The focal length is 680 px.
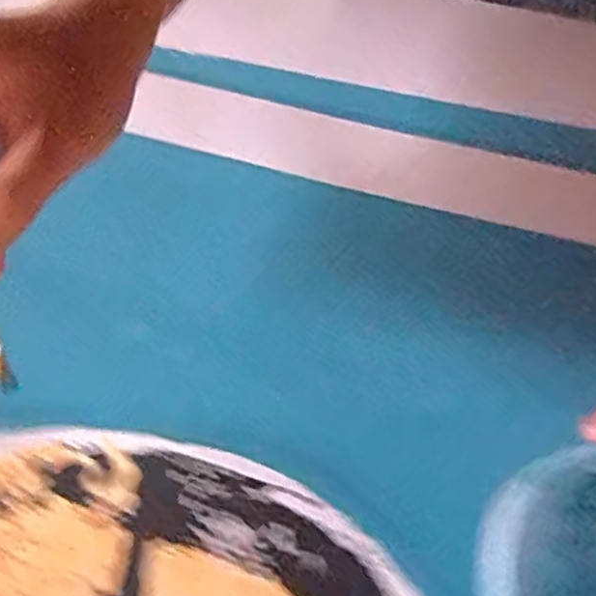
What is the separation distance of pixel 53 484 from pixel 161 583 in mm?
52

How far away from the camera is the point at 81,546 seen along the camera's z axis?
24.4 cm

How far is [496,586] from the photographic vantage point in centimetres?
24.8

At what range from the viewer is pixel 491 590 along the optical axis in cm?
24.9

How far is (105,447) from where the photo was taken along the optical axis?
0.26 meters

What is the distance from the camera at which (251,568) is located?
0.26m

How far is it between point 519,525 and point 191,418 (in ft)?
0.40

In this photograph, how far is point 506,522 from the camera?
0.25 m

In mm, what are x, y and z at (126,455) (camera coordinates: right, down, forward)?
(-68, 60, 261)

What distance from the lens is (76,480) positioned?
0.25m

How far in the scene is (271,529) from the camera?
0.26 m

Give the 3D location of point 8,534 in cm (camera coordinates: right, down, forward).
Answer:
(-10.6, 8.6, 24.0)

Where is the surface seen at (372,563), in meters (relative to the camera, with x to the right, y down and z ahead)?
(0.022, 0.093, 0.264)

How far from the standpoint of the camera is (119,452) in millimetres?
260
